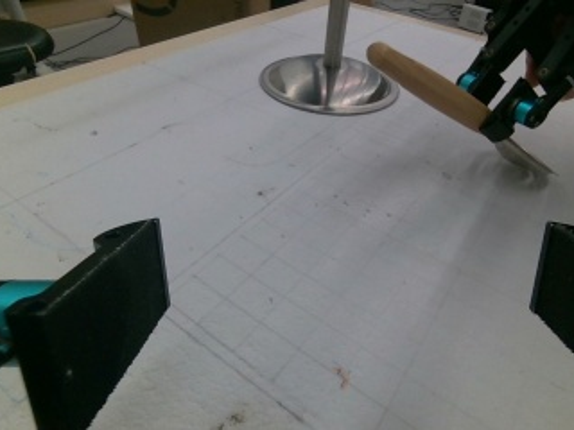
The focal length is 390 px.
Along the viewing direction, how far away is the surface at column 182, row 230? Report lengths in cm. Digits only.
24.7
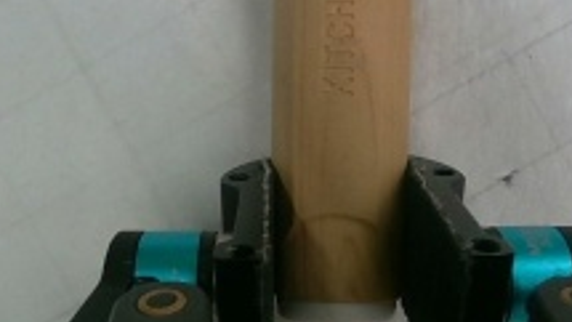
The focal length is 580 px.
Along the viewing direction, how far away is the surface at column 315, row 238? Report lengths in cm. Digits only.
8.5
